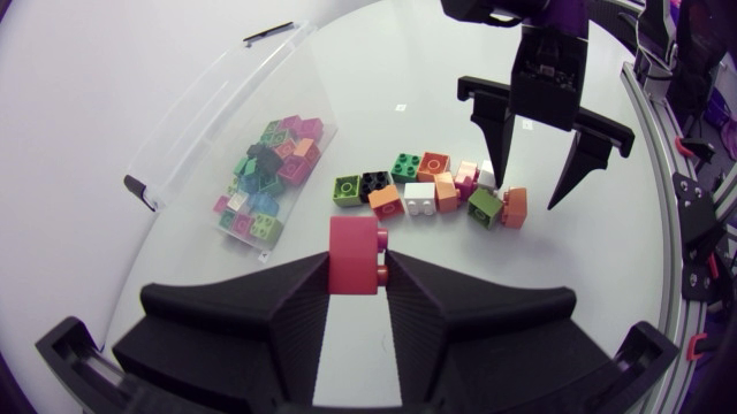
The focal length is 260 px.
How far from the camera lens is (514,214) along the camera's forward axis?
0.713 feet

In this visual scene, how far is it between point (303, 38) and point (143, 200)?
0.809 feet

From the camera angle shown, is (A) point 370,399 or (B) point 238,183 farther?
(B) point 238,183

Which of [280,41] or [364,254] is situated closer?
[364,254]

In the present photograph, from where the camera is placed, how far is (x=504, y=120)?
186 mm

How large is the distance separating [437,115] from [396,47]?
0.860 ft

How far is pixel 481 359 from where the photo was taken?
3.6 centimetres

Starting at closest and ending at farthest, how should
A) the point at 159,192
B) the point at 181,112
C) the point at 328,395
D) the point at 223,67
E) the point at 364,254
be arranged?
1. the point at 364,254
2. the point at 159,192
3. the point at 328,395
4. the point at 181,112
5. the point at 223,67

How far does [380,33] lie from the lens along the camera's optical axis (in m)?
0.591

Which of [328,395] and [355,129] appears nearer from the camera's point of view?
[328,395]

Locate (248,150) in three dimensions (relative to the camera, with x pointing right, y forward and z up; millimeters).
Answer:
(-114, 254, 39)

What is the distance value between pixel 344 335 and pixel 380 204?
0.142 meters

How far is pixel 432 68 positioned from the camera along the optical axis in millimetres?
433

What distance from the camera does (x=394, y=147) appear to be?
35.1 centimetres

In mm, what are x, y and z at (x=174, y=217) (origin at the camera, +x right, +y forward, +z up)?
(-383, 447, -63)

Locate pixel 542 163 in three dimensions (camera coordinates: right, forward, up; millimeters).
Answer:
(227, 261, 29)

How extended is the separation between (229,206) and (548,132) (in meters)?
0.404

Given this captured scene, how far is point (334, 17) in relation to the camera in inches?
34.47

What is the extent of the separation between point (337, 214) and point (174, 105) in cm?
28.8

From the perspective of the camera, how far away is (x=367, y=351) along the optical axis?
21.7cm

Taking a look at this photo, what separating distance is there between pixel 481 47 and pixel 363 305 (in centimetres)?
50.7

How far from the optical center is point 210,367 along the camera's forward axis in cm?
3.2

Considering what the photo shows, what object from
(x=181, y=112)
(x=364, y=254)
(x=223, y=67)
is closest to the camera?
(x=364, y=254)
